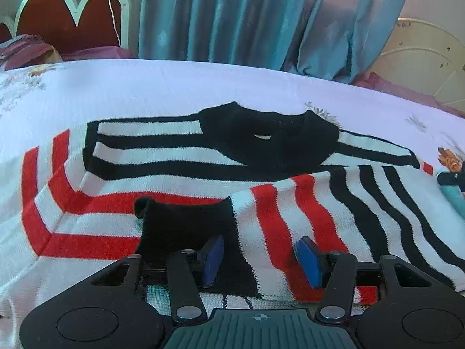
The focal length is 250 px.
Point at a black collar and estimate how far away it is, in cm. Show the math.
Position in the image: (300, 141)
Edge pixels: (202, 131), (335, 147)
Apparent span = √((335 − 202)² + (147 − 131)²) = 134 px
Real span ≈ 13.4 cm
Distance = focal length × real span ÷ apparent span = 250 × 13.4 ÷ 134 = 25.0 cm
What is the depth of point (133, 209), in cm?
14.5
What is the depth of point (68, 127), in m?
0.193
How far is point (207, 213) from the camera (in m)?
0.149
